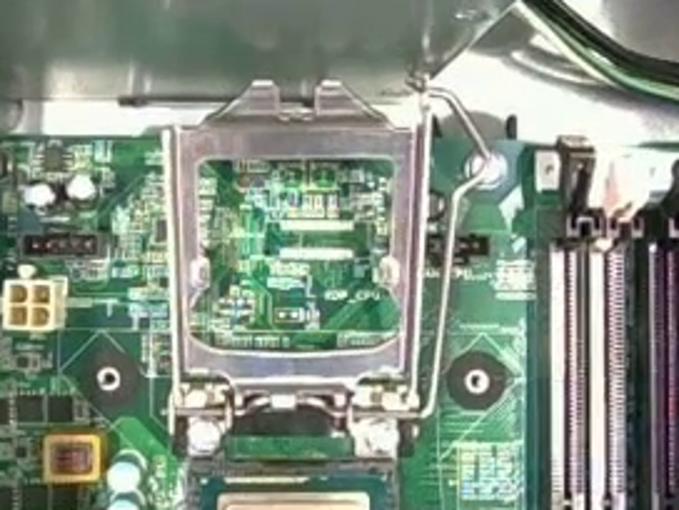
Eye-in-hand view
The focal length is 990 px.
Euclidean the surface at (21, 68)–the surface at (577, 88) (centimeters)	11.7
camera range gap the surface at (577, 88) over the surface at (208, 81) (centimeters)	3.5
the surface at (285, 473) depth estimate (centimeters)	20.0
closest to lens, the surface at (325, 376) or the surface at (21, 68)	surface at (21, 68)
